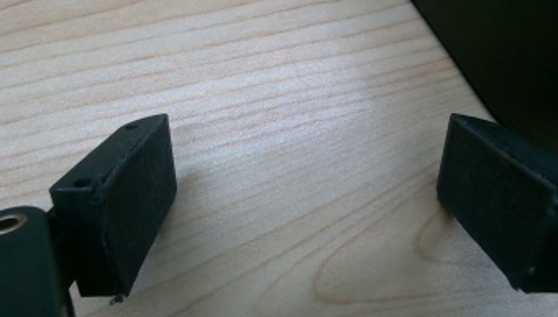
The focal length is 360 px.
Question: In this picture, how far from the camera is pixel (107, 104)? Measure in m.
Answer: 0.113 meters or so.

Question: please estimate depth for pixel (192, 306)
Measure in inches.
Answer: 3.6 inches from the camera.

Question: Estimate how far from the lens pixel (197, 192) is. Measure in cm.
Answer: It's roughly 10.2 centimeters from the lens.

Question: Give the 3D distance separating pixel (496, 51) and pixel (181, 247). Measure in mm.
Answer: That's roughly 103 millimeters.

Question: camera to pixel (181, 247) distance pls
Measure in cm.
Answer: 9.6 centimeters, roughly.

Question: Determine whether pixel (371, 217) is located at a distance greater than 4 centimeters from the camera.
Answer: yes

